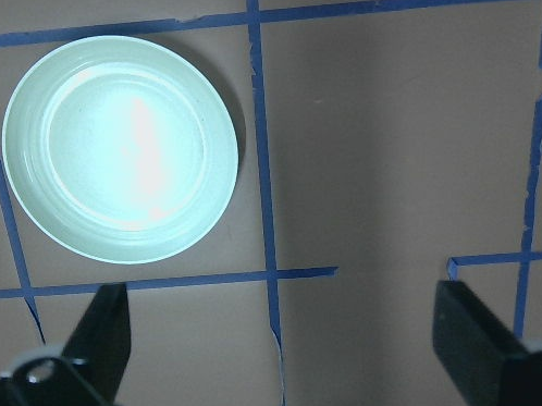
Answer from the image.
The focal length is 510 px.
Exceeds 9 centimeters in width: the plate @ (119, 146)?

Yep.

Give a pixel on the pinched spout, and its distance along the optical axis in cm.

Not visible.

